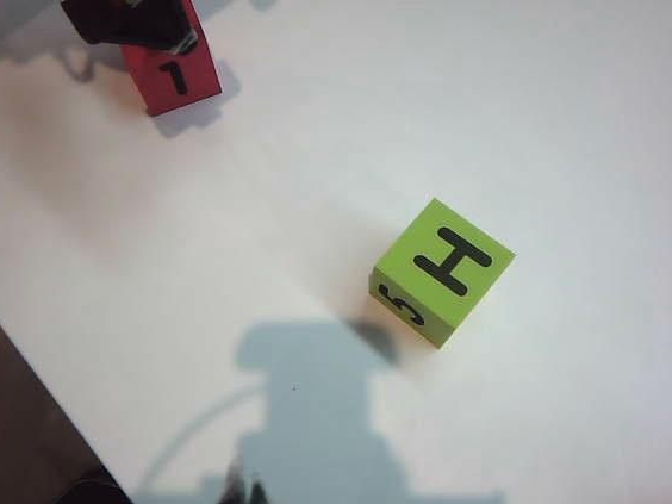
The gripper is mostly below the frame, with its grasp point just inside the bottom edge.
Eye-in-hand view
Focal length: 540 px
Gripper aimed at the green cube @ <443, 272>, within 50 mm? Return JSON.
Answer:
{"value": false}
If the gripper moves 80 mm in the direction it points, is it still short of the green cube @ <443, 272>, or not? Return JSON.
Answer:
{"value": true}
